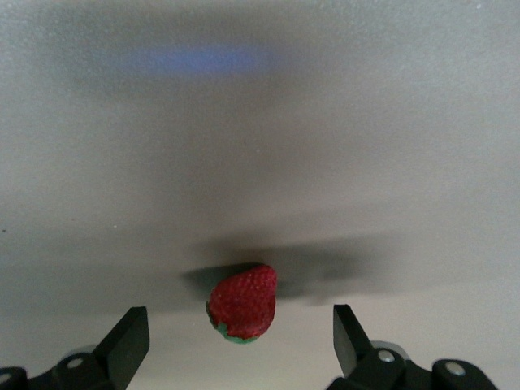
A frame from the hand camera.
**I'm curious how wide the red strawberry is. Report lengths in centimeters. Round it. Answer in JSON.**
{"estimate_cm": 3}

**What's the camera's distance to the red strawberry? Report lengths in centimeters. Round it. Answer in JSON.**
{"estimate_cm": 14}

